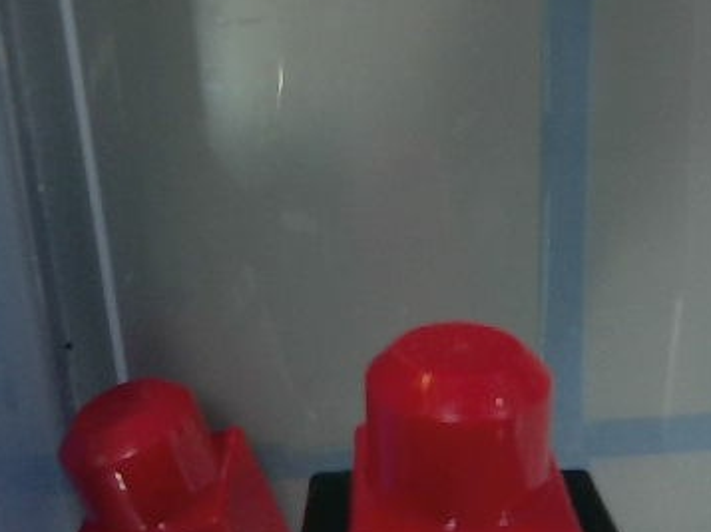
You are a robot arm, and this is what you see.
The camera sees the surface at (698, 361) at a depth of 206 millimetres.
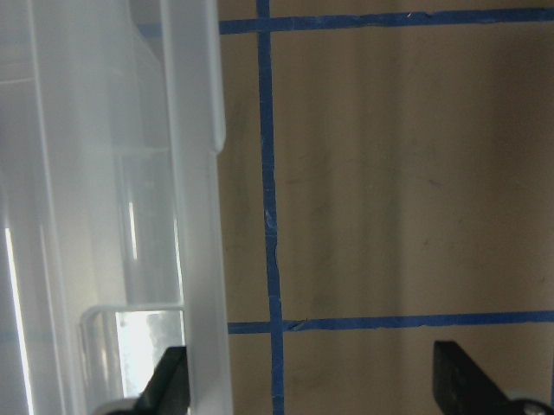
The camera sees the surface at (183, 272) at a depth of 143 millimetres.
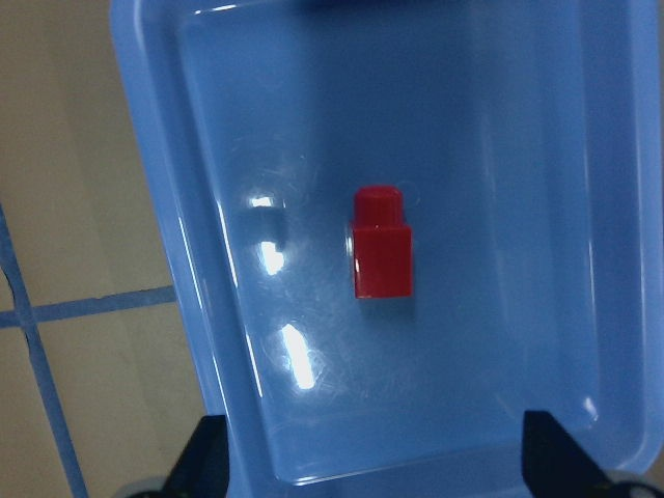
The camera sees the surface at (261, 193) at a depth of 269 millimetres.
